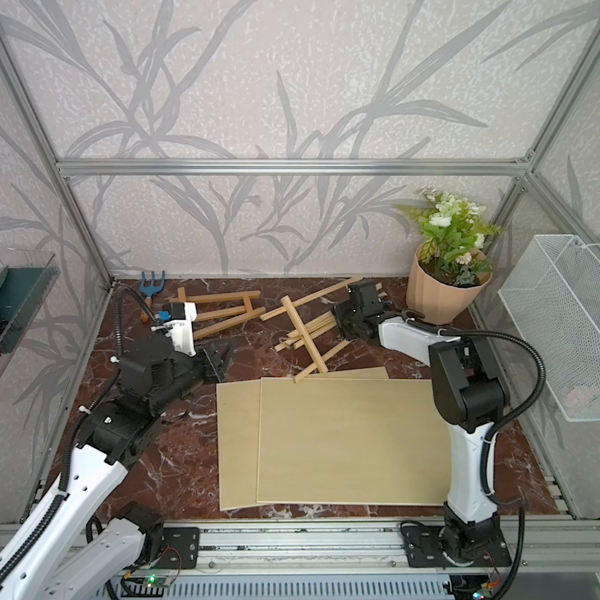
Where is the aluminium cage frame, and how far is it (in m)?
(528, 179), 0.963 m
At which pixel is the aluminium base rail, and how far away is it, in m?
(244, 562), 0.742 m
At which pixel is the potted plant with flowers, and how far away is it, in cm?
(450, 269), 105.4 cm
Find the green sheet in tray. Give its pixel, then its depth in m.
(13, 294), 0.780 m
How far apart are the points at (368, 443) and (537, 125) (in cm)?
85.5
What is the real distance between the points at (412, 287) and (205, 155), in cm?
65.6
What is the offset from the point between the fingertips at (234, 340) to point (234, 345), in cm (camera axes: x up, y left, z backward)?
-0.8, 0.0, 1.3
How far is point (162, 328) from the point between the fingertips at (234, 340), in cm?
14.6
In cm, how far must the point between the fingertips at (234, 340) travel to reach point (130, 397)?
22.4
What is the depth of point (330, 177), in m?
1.016
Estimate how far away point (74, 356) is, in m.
1.090
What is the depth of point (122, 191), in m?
1.032
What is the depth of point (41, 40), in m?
0.764
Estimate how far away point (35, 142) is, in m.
0.883
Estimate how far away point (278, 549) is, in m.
0.764
